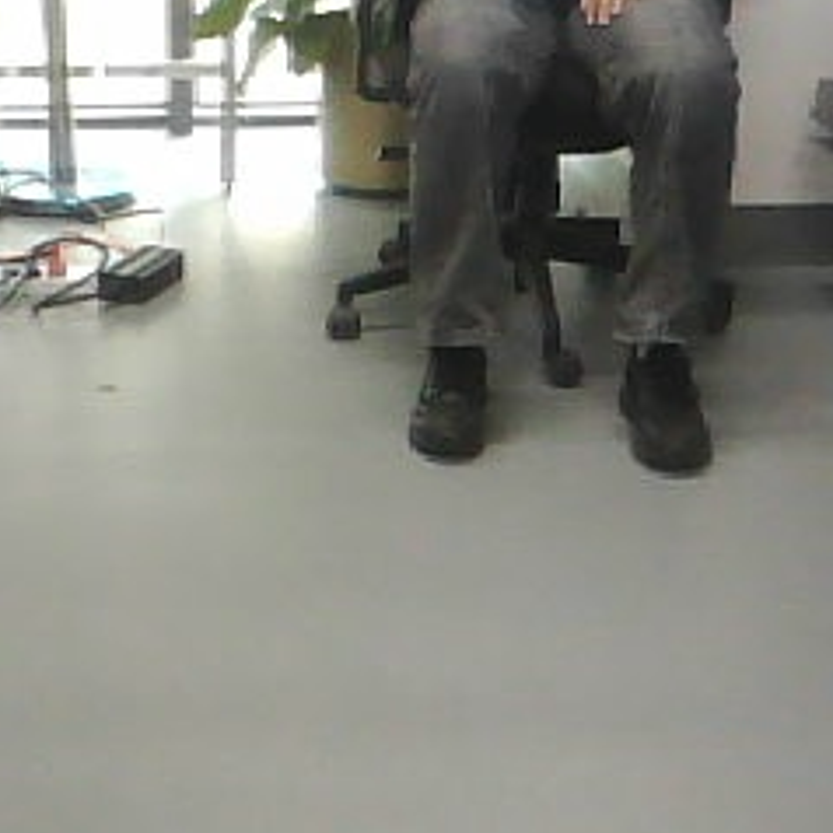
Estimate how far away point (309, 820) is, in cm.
161.9
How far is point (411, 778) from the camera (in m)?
1.663
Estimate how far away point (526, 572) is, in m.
2.007
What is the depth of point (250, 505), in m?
2.189
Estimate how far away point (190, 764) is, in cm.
170.4
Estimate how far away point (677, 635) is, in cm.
191.6
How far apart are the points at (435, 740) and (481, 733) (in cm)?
5.4
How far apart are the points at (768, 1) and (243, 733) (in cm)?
180.3
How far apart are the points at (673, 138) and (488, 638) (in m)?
0.789
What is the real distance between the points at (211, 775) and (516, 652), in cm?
38.8
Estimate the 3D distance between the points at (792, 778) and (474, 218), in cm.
96.0
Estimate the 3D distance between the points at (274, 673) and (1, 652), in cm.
30.9
